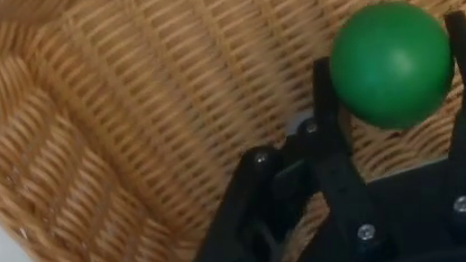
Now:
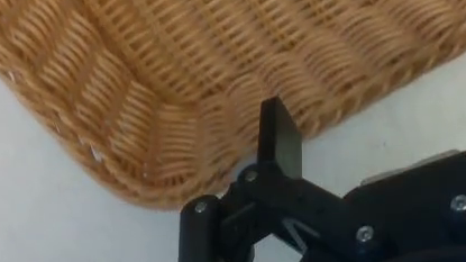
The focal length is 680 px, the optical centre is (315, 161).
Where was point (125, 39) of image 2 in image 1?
[141, 176]
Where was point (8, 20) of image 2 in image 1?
[19, 171]
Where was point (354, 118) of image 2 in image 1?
hidden
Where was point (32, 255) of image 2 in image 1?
out of view
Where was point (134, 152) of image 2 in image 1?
out of view
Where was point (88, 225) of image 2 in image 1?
out of view
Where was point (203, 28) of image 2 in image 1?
[224, 162]
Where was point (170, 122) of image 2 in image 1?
[186, 260]
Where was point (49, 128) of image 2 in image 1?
out of view
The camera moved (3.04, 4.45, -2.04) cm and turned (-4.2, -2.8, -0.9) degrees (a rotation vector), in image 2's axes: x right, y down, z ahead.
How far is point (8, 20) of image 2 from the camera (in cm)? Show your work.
In image 1: (19, 171)
Lens distortion: small
Corrected for the turn = (19, 171) rotated by (4.2, 2.8, 0.9) degrees = (58, 117)
Shift in y = 117 − 20 = 97 px
Pixels from centre = 117 − 161 = -44 px
Depth = (focal length × move down − pixels from centre × move ahead) ÷ shift = (680 × 4.45 − (-44) × (-2.04)) ÷ 97 = (3026 − 89.76) ÷ 97 = 2936.24 ÷ 97 = 30.3 cm
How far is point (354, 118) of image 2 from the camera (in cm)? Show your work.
In image 1: hidden, so can't triangulate
Depth ≈ 39.6 cm
